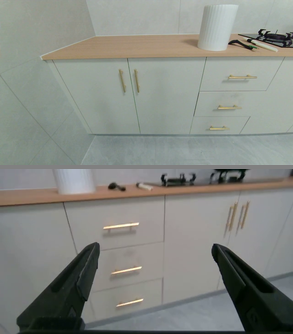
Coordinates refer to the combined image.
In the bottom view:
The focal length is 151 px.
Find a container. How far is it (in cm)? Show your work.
Location: (73, 180)
Endpoints: (56, 181), (93, 180)
Apparent size = √((93 − 56)² + (181 − 180)²) = 37 px
Actual size ≈ 14.1 cm
Depth = focal length × actual size / apparent size = 151 × 14.1 / 37 = 57.5 cm
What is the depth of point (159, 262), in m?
0.86
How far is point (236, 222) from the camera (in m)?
0.91
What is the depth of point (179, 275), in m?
0.97
